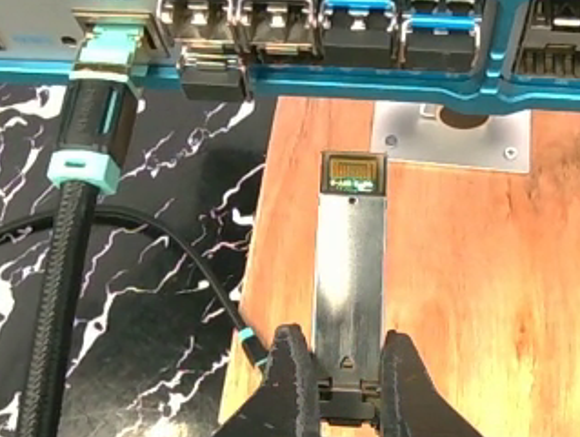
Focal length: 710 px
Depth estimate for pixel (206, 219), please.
45.3 centimeters

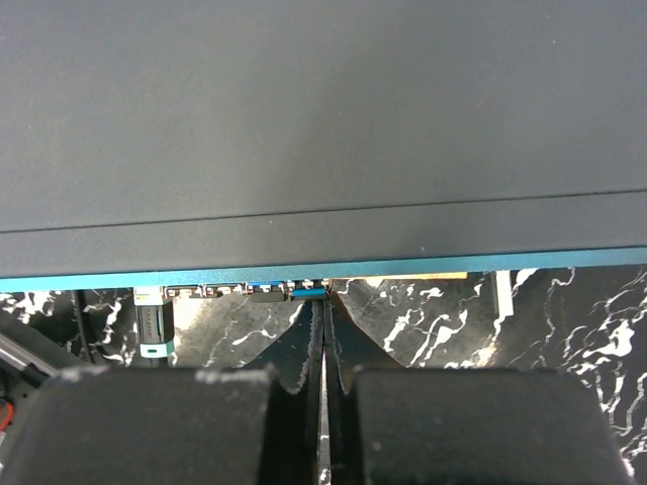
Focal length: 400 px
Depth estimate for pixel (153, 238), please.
12.7 centimeters

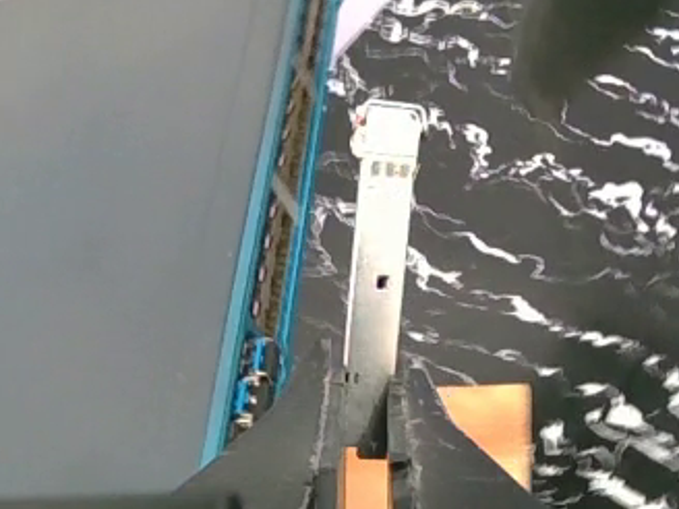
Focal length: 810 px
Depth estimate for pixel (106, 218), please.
31.7 centimeters

